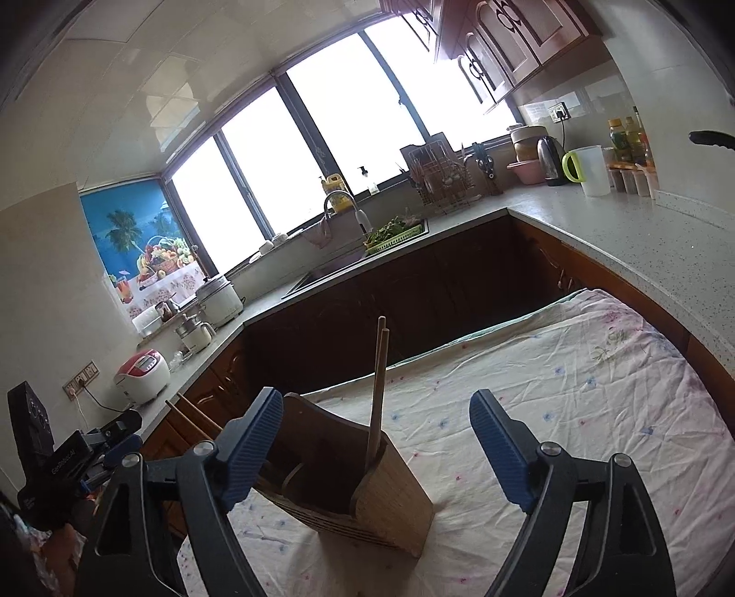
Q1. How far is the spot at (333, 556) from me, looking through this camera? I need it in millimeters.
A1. Approx. 232 mm.

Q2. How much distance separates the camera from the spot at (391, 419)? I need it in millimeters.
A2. Approx. 404 mm.

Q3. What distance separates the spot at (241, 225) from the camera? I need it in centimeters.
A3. Approx. 199 cm.

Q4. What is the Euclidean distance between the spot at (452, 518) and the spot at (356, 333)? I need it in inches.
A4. Approx. 46 in.

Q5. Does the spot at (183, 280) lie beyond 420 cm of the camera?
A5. No.

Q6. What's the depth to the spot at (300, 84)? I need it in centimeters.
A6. Approx. 145 cm.

